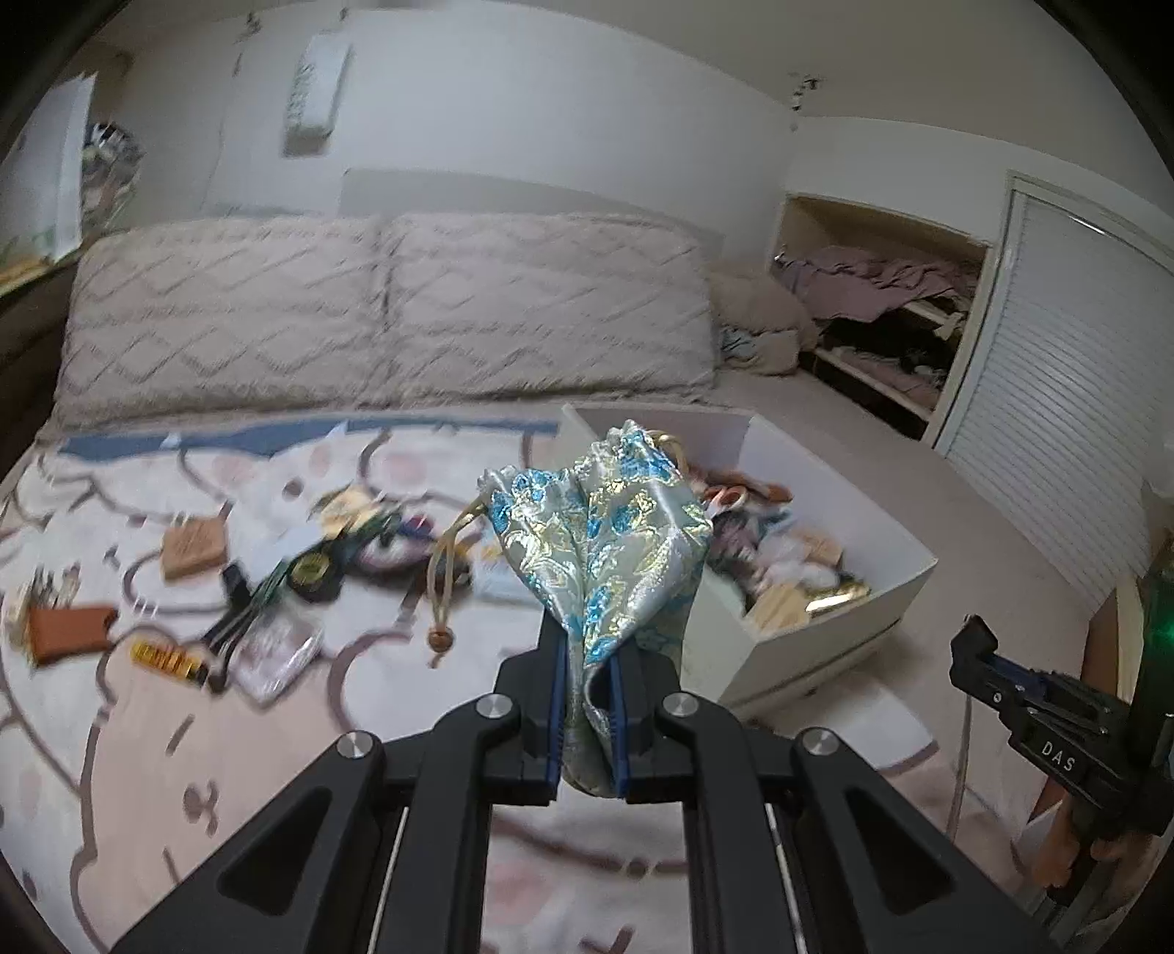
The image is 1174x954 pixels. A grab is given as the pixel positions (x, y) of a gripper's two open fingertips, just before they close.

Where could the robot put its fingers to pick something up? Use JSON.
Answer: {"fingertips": [[215, 600], [259, 575]]}

